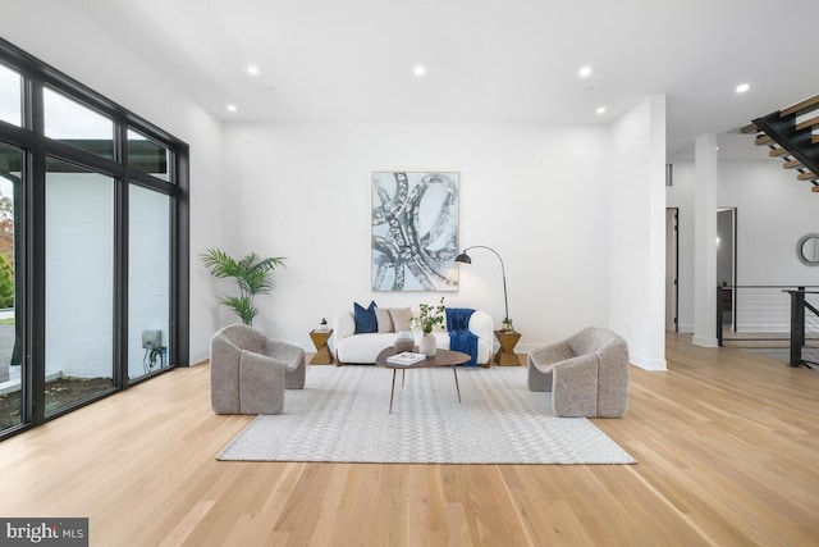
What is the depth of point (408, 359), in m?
3.83
